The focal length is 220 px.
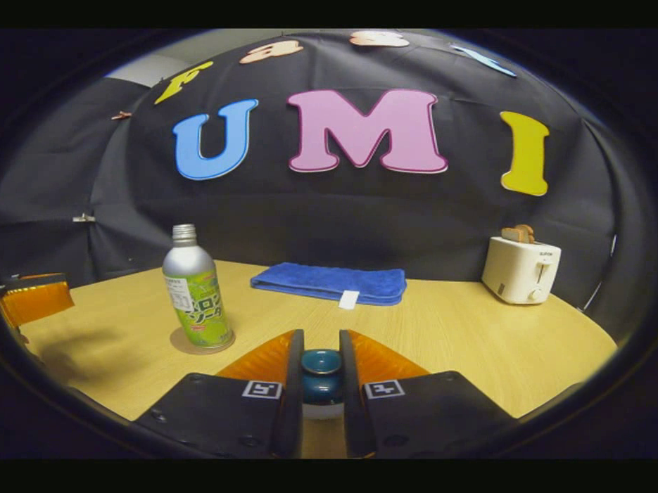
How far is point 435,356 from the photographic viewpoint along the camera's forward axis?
0.734 ft

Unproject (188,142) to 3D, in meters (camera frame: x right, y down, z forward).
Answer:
(-0.421, -0.379, 0.454)

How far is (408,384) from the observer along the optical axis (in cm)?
6.1

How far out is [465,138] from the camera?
36.8cm

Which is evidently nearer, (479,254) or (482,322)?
(482,322)

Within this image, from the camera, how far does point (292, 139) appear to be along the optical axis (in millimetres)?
465

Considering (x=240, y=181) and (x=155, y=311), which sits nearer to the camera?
(x=155, y=311)

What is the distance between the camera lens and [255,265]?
2.114 feet

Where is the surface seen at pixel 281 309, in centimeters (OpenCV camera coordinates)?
(-8.9, 13.3, 37.6)

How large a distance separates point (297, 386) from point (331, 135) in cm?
52.8

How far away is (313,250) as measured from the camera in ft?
1.928

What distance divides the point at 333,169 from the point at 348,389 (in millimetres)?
501

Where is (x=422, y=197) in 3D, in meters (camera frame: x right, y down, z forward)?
(0.228, -0.139, 0.469)

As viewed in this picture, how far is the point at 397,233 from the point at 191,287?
47.1cm

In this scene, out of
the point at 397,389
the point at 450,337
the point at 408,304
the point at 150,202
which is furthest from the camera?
the point at 150,202

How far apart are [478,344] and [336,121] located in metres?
0.591

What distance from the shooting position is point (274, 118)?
0.444 metres

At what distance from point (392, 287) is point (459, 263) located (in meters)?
0.235

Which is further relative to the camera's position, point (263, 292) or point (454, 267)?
point (454, 267)

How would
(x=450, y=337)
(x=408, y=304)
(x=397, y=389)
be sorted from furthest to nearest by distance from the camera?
(x=408, y=304), (x=450, y=337), (x=397, y=389)

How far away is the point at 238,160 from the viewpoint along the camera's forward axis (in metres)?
0.504

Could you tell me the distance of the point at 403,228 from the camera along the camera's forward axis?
1.680 ft

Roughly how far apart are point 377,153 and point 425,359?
47.3cm
